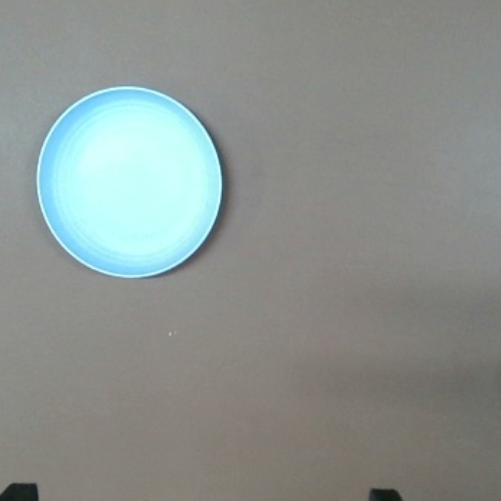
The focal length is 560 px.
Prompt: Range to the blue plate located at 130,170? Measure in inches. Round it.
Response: The depth is 24 inches.

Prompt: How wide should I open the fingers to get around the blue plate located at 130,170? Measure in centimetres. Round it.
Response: It's about 20 centimetres across.

